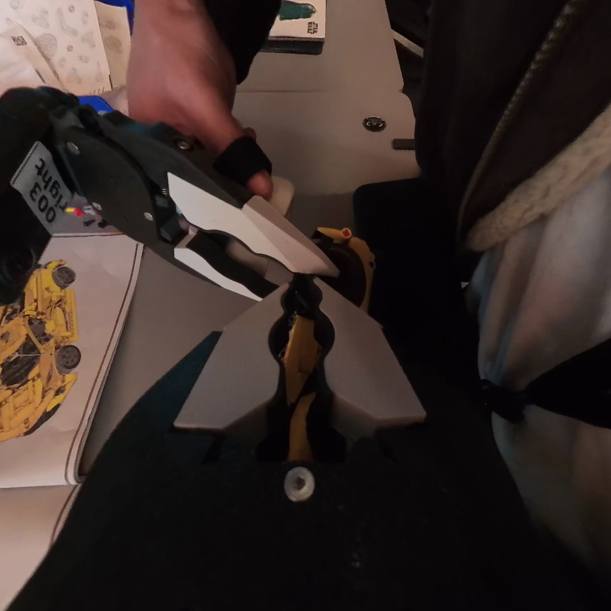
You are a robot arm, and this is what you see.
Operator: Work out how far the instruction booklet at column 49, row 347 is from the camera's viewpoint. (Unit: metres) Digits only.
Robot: 0.260
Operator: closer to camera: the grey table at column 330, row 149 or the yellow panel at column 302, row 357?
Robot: yellow panel
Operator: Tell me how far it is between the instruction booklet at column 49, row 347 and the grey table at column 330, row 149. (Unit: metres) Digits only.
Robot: 0.413
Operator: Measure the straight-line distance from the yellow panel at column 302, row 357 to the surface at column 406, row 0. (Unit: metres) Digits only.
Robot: 1.200
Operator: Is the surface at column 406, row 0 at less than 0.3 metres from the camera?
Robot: no
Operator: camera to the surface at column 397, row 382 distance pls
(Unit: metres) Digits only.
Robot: 0.075
